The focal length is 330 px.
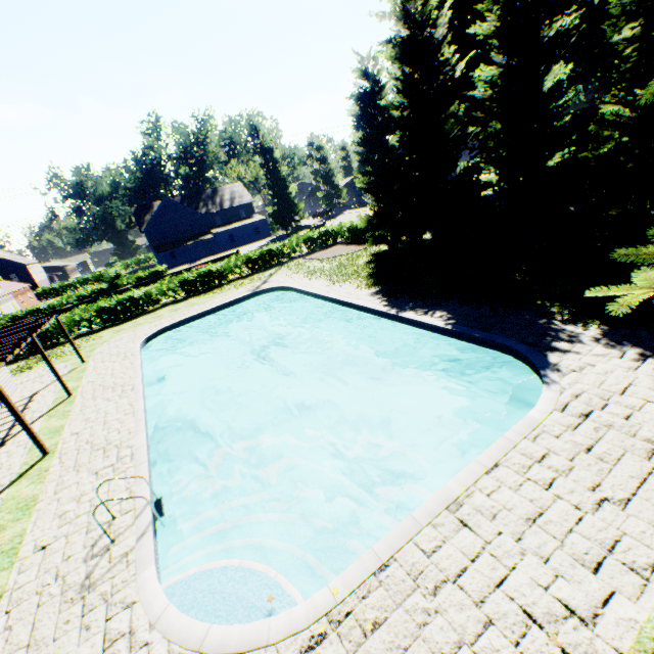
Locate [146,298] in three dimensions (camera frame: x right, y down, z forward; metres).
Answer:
(-14.95, -2.33, 27.11)

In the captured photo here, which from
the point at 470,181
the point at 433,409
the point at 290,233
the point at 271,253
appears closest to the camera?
the point at 433,409

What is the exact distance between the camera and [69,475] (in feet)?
29.6

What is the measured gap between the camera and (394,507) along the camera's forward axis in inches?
301

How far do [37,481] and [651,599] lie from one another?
13.1 m

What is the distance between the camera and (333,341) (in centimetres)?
1875

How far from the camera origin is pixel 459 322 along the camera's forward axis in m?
11.4

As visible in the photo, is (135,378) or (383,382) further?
(135,378)

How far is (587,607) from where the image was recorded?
154 inches

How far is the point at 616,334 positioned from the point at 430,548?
7620mm

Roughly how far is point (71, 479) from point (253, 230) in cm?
5722

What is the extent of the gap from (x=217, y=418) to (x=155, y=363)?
8.33 m

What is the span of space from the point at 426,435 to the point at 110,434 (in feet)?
32.6

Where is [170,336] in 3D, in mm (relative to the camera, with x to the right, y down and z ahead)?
(-10231, 633, 21328)

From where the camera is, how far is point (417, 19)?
16.8 metres

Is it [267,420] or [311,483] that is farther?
[267,420]

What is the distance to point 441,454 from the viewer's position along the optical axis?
9000 mm

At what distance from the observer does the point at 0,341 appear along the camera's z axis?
12867 mm

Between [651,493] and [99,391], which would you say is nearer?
[651,493]

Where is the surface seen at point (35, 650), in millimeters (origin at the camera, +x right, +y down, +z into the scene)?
(-4541, 5034, 5090)

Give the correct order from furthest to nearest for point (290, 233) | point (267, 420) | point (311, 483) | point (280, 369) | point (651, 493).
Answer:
point (290, 233), point (280, 369), point (267, 420), point (311, 483), point (651, 493)

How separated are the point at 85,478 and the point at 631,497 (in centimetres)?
1174

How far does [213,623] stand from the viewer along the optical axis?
4754 millimetres
